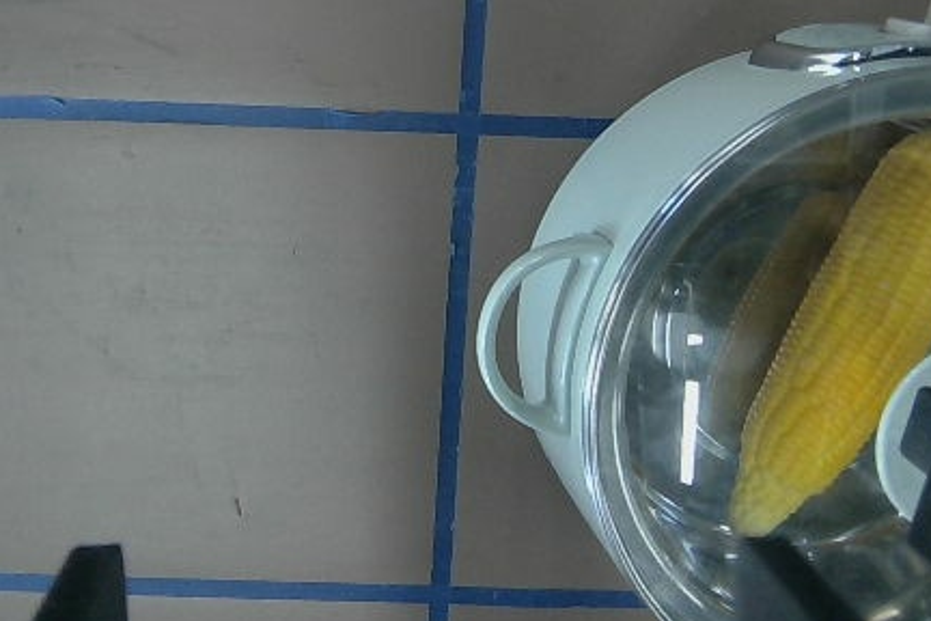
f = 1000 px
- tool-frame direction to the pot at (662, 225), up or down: Up.
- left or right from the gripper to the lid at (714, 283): Right.
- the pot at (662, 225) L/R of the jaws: Right.
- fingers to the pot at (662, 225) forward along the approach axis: 0.174 meters.
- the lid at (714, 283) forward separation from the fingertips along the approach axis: 0.281 meters.
